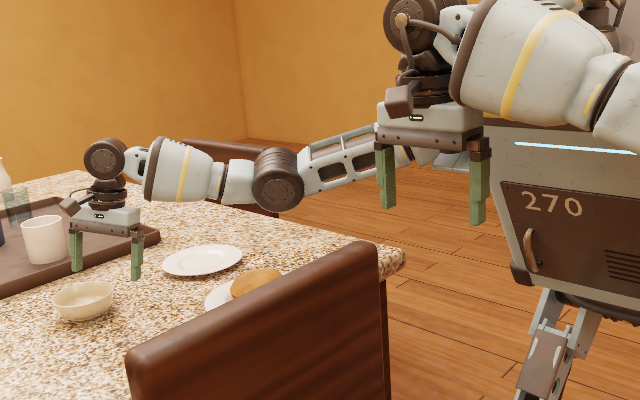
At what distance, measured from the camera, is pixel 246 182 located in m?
1.046

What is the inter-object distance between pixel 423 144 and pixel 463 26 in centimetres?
13.3

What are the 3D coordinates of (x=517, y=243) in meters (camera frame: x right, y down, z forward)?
(0.352, 0.078, 1.035)

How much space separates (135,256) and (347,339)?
41.8 centimetres

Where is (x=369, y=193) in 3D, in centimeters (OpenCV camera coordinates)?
(38.4, -5.0, 450.9)

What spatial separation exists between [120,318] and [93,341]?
82mm

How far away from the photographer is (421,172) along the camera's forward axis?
500.3 cm

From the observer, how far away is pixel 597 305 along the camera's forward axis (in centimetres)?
107.6

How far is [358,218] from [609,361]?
6.649 ft

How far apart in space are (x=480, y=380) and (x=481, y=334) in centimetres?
32.8

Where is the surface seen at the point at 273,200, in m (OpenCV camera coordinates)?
(-0.085, 0.001, 1.055)

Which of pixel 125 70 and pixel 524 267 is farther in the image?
pixel 125 70

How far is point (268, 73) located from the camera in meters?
6.724

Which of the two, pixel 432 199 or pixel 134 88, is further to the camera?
pixel 134 88

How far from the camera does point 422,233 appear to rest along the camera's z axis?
358.6 cm

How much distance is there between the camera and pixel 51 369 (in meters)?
0.929

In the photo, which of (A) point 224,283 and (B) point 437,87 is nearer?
(B) point 437,87

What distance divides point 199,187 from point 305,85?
5.475m

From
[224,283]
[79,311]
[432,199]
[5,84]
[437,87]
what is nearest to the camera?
[437,87]

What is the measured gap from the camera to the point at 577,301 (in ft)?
3.674

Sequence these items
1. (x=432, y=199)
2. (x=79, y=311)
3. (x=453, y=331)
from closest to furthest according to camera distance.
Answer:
1. (x=79, y=311)
2. (x=453, y=331)
3. (x=432, y=199)

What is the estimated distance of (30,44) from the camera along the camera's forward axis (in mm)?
5263

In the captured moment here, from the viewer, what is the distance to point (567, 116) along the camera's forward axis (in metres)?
0.513
